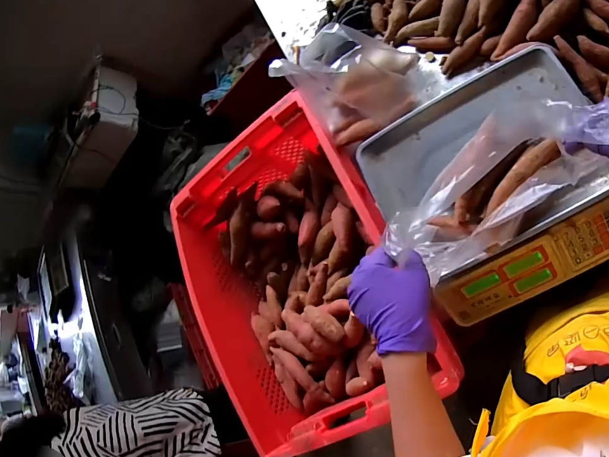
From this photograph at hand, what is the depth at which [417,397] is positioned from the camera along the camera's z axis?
1.150 feet

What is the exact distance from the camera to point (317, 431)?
0.618m

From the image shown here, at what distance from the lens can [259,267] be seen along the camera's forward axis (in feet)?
3.125

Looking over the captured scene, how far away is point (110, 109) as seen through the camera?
1.645 meters

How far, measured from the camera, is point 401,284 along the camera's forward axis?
0.378 metres

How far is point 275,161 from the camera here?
0.870 meters

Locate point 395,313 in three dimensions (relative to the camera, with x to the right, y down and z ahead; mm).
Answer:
(88, 84, 371)

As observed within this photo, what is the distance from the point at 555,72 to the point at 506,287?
0.333 m

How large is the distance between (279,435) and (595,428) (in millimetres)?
686

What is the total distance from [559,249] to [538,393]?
241mm

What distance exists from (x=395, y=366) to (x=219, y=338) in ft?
1.767

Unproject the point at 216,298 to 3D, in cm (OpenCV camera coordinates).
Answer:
(-20.9, 15.3, 88.1)

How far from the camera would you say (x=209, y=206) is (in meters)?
0.944

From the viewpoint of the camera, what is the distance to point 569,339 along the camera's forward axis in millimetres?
322

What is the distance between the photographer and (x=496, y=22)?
1.871 ft

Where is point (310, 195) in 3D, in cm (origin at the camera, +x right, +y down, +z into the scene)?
(1.3, -7.6, 90.3)
